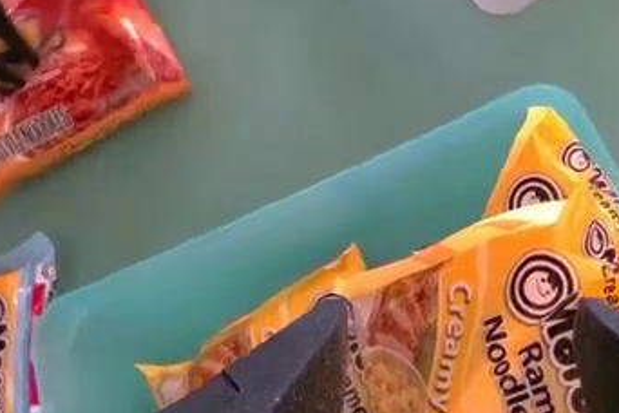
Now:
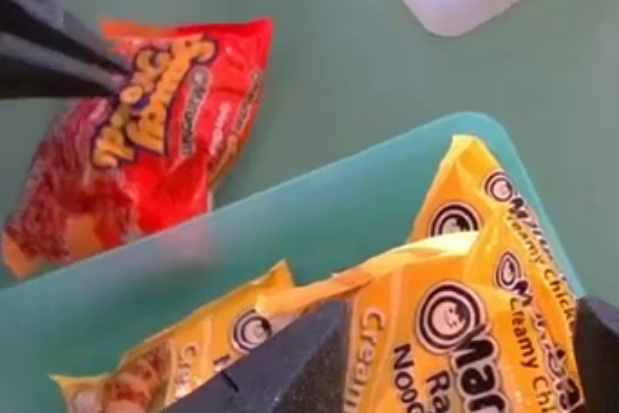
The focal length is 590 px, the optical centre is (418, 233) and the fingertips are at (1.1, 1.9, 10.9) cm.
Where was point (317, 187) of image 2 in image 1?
[389, 168]
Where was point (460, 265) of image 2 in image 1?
[550, 234]
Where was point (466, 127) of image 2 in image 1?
[538, 99]
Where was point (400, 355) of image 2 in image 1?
[492, 328]
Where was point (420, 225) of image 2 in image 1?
[498, 199]
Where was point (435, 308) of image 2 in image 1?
[526, 278]
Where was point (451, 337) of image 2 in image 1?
[544, 307]
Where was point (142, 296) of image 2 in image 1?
[220, 283]
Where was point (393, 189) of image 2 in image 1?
[467, 165]
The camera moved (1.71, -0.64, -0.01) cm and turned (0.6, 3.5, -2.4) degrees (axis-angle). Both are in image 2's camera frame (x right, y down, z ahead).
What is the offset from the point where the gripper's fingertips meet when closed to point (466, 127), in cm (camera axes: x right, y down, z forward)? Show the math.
Same point in image 1: (538, 99)
Lens distortion: small
With the camera's turn undone = (538, 99) rotated by (-0.6, -3.5, 2.4) degrees = (506, 111)
Disparity in x = 506 - 466 = 40 px
Pixels from centre = 506 - 418 = 88 px
Depth = (focal length * move right - pixels from centre * move ahead) / disparity = (590 * 1.71 - 88 * (-0.01)) / 40 = (1008.9 - (-0.88)) / 40 = 1009.78 / 40 = 25.2 cm
Right of the camera = (x - centre x) * depth / focal length = (466 - 418) * 25.2 / 590 = 2.1 cm
Down from the camera = (y - centre y) * depth / focal length = (127 - 233) * 25.2 / 590 = -4.5 cm
Offset = (right, down, depth) - fingertips = (2.1, -4.5, 25.2) - (1.1, 1.9, 10.9) = (1.0, -6.4, 14.3) cm
Would the fingertips close on that exact spot? no
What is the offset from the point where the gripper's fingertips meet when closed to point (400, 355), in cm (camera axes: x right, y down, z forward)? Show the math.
Same point in image 1: (492, 328)
Lens distortion: small
With the camera's turn undone = (492, 328) rotated by (-0.6, -3.5, 2.4) degrees = (452, 336)
Disparity in x = 452 - 400 = 52 px
Pixels from centre = 452 - 418 = 34 px
Depth = (focal length * move right - pixels from centre * move ahead) / disparity = (590 * 1.71 - 34 * (-0.01)) / 52 = (1008.9 - (-0.34)) / 52 = 1009.24 / 52 = 19.4 cm
Right of the camera = (x - centre x) * depth / focal length = (400 - 418) * 19.4 / 590 = -0.6 cm
Down from the camera = (y - centre y) * depth / focal length = (355 - 233) * 19.4 / 590 = 4.0 cm
Offset = (right, down, depth) - fingertips = (-0.6, 4.0, 19.4) - (1.1, 1.9, 10.9) = (-1.7, 2.1, 8.5) cm
Would the fingertips close on that exact spot? no
